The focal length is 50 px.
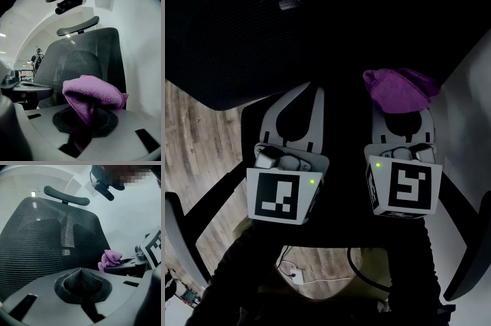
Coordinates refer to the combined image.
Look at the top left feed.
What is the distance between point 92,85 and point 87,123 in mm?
69

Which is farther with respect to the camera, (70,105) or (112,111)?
(70,105)

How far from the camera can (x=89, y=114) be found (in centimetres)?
7.1

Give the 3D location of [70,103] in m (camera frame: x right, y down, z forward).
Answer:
(-0.017, 0.038, 0.076)

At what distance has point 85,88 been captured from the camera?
0.069 meters

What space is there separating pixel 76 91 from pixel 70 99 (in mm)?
21

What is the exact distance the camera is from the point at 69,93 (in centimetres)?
8.0

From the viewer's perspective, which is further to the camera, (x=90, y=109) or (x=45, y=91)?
(x=45, y=91)

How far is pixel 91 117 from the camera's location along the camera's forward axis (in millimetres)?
72

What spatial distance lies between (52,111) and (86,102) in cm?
5.2

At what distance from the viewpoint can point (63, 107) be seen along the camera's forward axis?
0.065 m

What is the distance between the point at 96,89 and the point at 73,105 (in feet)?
0.148

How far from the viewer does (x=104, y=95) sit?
0.201 feet

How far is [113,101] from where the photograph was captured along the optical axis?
56 millimetres

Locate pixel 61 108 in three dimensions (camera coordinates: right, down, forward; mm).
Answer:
(-28, 40, 63)

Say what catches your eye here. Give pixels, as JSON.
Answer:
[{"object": "person", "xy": [37, 59]}]

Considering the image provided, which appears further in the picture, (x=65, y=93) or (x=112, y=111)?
(x=65, y=93)

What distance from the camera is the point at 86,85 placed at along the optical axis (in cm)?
7.2
